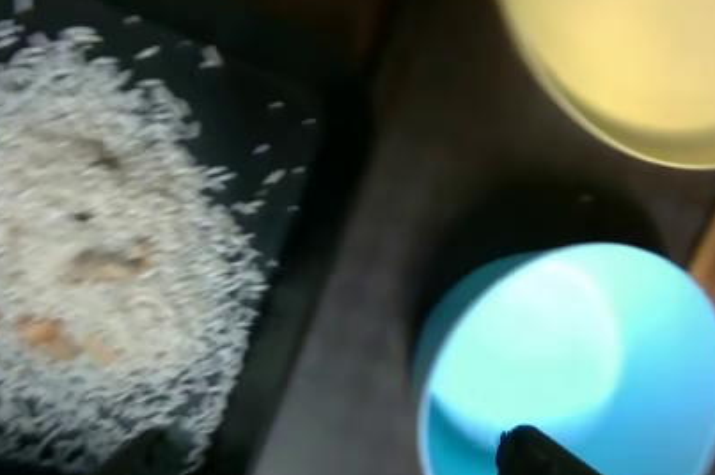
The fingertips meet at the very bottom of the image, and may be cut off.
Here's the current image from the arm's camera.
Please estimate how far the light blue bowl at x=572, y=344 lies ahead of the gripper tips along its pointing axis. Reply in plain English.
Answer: Roughly 133mm.
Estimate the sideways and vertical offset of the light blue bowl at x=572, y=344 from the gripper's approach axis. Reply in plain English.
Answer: Go 102mm right and 70mm down.
